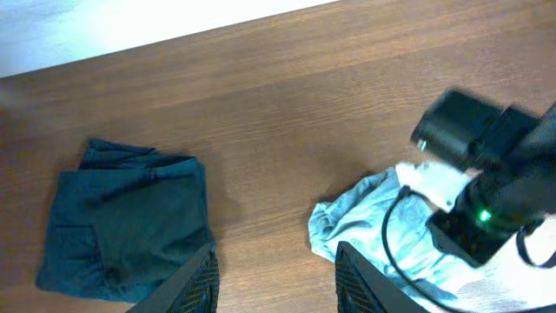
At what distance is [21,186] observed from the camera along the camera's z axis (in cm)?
53.6

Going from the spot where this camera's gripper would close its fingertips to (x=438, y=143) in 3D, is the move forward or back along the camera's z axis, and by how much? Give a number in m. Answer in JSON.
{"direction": "forward", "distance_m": 0.153}

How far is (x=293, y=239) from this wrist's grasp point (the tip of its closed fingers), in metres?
0.40

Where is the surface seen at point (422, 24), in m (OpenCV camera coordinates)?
(0.280, -0.257, 0.545)

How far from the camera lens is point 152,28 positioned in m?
0.55

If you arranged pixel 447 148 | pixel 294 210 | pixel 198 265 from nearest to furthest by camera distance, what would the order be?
pixel 198 265 < pixel 447 148 < pixel 294 210

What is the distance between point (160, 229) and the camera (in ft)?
1.41

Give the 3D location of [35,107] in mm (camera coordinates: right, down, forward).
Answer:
(-499, -101, 571)

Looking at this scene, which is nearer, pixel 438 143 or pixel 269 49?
pixel 438 143

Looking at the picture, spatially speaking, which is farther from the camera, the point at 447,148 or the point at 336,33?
the point at 336,33

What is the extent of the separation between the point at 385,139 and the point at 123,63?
0.54 m

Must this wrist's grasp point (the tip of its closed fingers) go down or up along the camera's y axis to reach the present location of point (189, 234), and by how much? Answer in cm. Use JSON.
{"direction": "down", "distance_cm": 8.6}

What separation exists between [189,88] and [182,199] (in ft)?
0.76

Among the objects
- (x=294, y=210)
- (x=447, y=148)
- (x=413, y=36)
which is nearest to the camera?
(x=447, y=148)

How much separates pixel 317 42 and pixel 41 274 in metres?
0.64

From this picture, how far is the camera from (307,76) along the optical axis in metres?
0.54

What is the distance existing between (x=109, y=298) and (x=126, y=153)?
243mm

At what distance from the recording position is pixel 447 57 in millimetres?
527

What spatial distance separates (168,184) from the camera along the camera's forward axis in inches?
17.80

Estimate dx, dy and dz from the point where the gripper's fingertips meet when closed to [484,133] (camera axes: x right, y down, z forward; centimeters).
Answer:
(16.6, -5.2, 12.9)

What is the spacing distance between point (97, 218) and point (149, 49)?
35.0 cm

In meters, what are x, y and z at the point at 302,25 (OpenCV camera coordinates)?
(0.047, -0.263, 0.564)

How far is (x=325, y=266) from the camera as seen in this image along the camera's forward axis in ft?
1.53

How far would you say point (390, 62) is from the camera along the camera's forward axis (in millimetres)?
534

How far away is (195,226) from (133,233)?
9.2cm

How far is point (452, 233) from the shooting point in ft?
1.00

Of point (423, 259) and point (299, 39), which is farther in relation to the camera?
point (299, 39)
